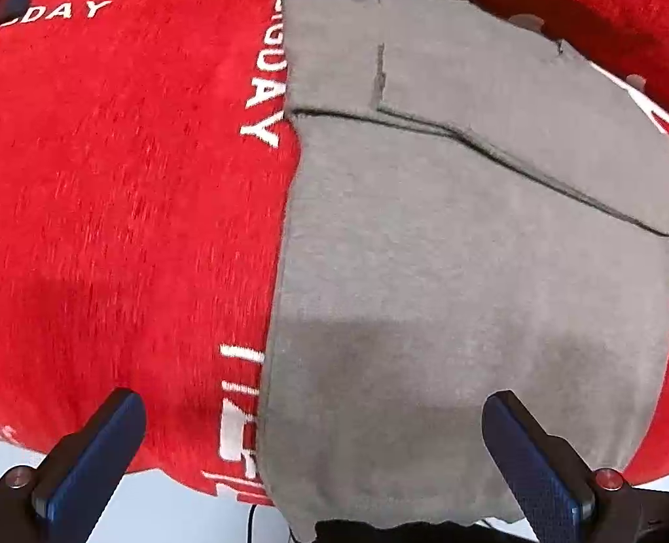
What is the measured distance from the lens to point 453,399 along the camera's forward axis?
0.916 ft

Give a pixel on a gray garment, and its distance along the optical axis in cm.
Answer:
[472,254], 29.0 cm

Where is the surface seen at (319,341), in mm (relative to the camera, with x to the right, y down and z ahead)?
(-10, 47, 267)

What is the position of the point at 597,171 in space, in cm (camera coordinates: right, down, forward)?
(25.4, -9.6, 32.1)

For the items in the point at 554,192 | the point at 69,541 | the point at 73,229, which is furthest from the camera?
the point at 554,192

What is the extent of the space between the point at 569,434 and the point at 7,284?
0.489 meters

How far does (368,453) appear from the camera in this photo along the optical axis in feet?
0.896

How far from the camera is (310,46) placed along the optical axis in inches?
11.72

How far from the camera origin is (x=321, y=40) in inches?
11.85

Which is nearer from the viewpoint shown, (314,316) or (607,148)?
(314,316)

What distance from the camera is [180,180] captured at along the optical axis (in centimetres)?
29.8

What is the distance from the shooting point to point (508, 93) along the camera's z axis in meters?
0.322

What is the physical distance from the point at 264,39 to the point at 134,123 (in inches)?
5.59

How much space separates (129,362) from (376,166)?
234 millimetres

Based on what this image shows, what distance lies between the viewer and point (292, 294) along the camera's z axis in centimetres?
26.6

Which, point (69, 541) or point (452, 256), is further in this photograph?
point (452, 256)

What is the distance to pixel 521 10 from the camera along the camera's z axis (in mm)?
348

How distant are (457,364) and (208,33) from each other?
1.198 ft

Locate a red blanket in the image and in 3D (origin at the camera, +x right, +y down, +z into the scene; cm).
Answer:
[79, 222], at (-19.4, -3.9, 26.4)
